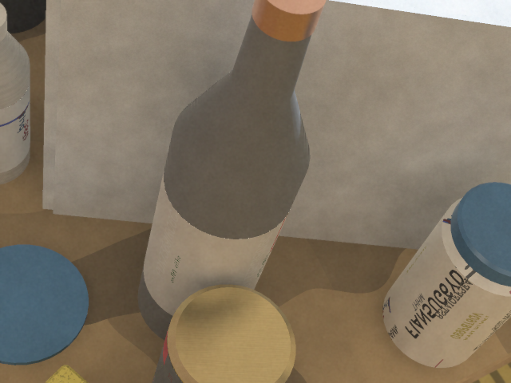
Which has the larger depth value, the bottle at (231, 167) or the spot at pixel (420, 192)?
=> The farther one is the spot at pixel (420, 192).
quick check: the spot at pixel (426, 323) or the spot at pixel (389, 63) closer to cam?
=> The spot at pixel (389, 63) is closer.
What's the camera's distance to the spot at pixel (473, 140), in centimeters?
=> Roughly 57.1 cm from the viewpoint.
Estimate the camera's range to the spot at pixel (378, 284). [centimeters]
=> Approximately 66.4 cm.
